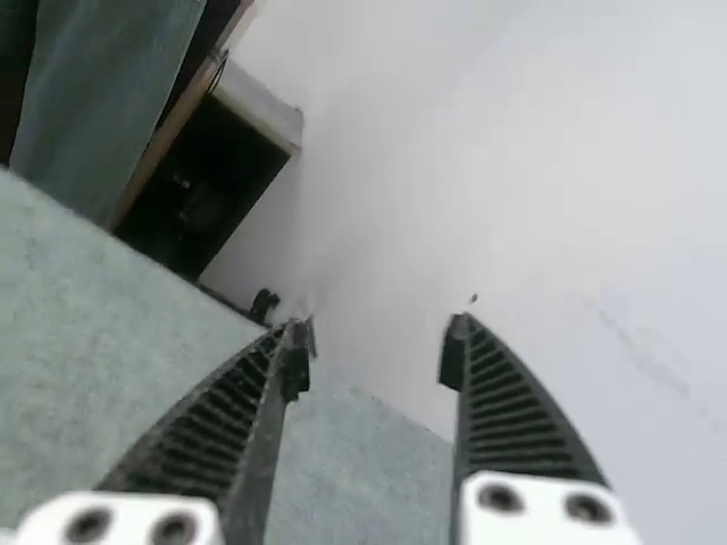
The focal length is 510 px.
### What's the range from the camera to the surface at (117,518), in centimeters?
I'd estimate 6.9 centimeters.

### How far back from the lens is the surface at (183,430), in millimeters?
Its depth is about 89 millimeters.

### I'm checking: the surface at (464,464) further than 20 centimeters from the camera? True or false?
False.

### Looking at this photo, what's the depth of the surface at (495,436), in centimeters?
Approximately 9.9 centimeters.

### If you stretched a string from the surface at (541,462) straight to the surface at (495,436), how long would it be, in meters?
~0.009 meters

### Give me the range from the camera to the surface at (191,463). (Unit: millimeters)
Roughly 83 millimeters.

